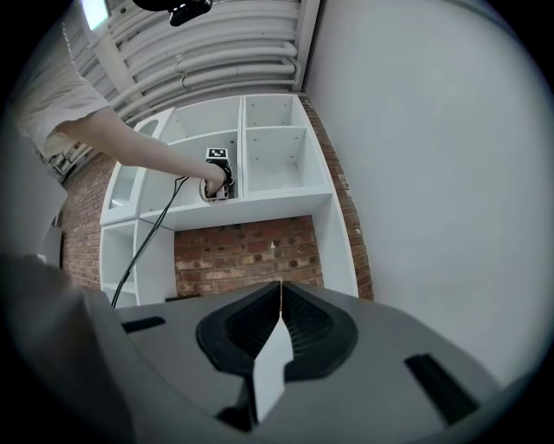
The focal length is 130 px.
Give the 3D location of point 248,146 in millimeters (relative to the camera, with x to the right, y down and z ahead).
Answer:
(-136, -306, 505)

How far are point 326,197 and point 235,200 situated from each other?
11.82 inches

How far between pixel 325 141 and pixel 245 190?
2.768 ft

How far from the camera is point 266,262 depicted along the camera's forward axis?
61.6cm

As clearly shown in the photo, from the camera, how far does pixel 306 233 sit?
2.194ft

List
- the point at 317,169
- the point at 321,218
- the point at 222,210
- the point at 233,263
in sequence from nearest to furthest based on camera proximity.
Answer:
the point at 222,210
the point at 317,169
the point at 321,218
the point at 233,263

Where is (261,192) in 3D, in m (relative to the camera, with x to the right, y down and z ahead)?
(-0.055, -0.080, 0.390)

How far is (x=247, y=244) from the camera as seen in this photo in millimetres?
631

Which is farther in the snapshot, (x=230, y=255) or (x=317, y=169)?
(x=230, y=255)

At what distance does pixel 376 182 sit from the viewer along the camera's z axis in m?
0.56

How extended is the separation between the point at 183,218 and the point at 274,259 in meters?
0.44

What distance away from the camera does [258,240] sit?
25.23 inches

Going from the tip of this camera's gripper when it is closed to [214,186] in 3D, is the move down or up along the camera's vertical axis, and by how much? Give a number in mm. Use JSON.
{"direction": "up", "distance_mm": 148}

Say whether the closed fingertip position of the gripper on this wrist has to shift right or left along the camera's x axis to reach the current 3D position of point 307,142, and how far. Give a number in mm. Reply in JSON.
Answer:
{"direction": "right", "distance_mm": 125}

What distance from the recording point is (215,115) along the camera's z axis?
59.4 cm

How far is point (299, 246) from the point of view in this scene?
0.65 meters

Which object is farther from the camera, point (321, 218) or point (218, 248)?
point (218, 248)

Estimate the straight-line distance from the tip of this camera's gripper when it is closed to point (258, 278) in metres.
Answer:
0.55

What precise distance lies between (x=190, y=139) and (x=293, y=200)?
0.49 metres

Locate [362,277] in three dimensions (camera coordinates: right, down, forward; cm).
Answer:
(46.9, 33.5, 63.8)

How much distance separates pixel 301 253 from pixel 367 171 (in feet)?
1.86

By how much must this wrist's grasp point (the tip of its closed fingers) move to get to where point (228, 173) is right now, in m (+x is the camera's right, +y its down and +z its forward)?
(-0.160, -0.199, 0.286)

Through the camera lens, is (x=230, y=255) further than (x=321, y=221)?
Yes

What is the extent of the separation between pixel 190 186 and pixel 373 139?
99.5 centimetres

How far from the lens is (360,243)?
692 millimetres

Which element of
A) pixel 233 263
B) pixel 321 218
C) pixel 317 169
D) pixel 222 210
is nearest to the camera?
pixel 222 210

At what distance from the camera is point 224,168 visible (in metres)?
0.38
